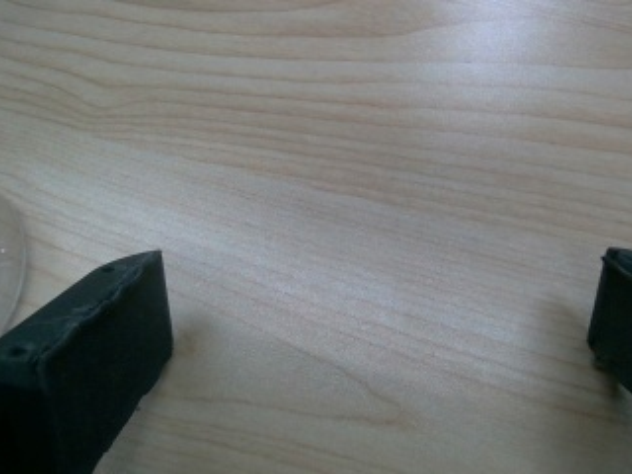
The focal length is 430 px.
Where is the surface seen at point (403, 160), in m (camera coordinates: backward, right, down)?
(-0.117, 0.024, -0.021)

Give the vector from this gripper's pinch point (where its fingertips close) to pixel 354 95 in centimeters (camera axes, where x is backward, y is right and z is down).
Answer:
(-1.8, -0.4, -4.9)

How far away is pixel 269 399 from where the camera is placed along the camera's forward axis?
9.2 centimetres

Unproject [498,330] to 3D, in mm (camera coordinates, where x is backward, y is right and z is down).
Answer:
(-94, 41, 21)

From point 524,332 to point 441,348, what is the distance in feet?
0.063

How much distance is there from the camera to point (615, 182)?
11.0cm

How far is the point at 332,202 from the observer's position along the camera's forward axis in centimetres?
11.3

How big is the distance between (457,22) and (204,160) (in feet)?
0.316

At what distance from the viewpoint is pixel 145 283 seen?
7.7 cm

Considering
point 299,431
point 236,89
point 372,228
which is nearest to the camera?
point 299,431

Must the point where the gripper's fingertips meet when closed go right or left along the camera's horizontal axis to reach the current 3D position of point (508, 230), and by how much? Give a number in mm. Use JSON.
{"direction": "right", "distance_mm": 33}

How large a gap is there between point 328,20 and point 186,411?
12.7 cm

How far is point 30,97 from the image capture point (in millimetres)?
137

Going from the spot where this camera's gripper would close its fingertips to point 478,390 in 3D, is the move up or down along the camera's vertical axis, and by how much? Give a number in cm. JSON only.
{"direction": "down", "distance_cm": 2.6}

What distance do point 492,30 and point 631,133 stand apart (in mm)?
55

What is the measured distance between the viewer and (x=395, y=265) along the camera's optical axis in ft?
0.339

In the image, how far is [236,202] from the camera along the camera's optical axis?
0.115 metres

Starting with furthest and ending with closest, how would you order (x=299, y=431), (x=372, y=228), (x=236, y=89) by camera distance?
(x=236, y=89)
(x=372, y=228)
(x=299, y=431)

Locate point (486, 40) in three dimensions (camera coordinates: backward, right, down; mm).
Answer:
(-137, 56, -65)

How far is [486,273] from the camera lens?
0.331 ft

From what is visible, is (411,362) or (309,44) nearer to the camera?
(411,362)

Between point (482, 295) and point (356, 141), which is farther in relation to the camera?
point (356, 141)

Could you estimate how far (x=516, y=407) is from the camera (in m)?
0.087

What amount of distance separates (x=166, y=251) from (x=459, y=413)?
7.8cm

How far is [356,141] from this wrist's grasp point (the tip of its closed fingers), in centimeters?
3.5

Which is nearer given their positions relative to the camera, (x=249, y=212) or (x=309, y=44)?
(x=249, y=212)
